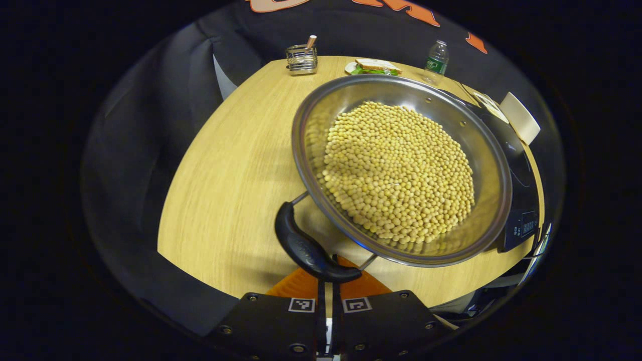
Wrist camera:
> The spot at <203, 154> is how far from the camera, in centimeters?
about 21.9 cm
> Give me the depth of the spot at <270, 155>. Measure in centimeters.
about 20.1 cm
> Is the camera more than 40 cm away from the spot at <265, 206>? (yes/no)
no
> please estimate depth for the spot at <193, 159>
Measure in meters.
about 0.216 m
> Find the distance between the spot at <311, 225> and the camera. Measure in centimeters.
about 15.5 cm
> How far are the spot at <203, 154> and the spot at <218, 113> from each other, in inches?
about 5.5 in
